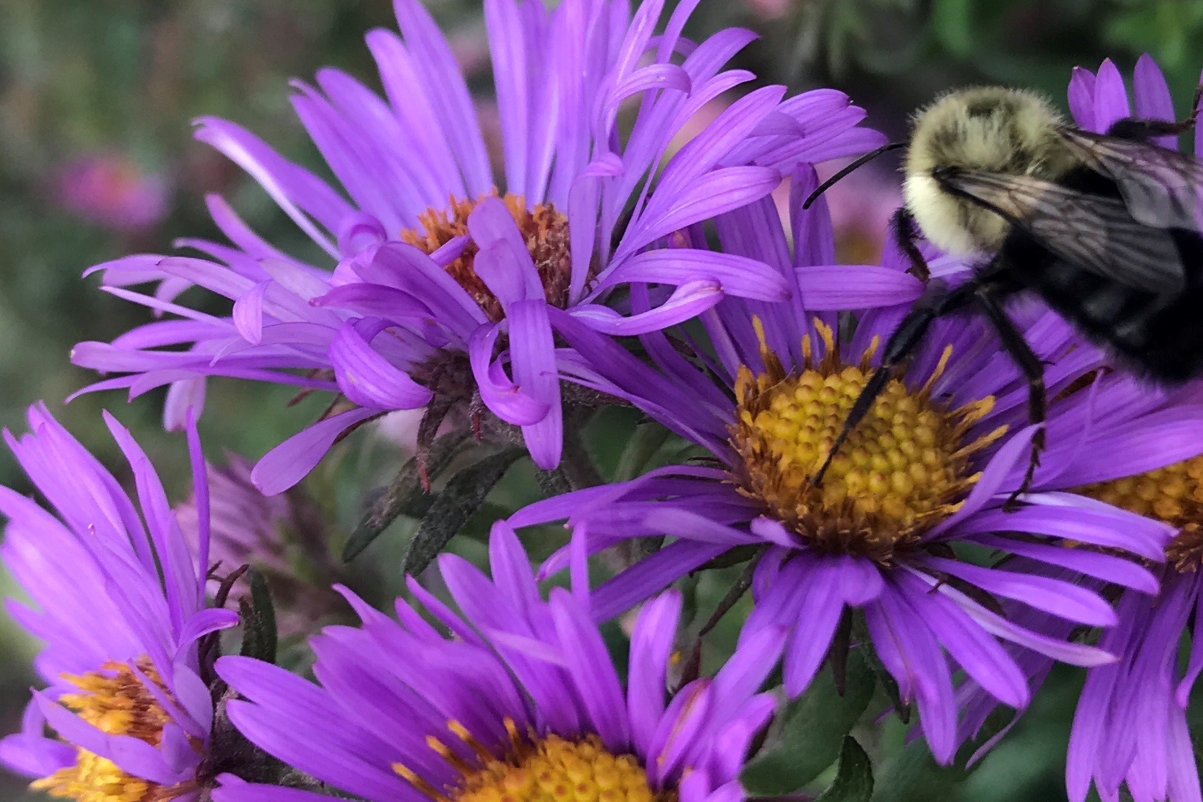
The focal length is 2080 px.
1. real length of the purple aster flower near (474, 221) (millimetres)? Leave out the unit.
36
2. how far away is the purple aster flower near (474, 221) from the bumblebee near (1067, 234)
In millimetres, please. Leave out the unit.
27
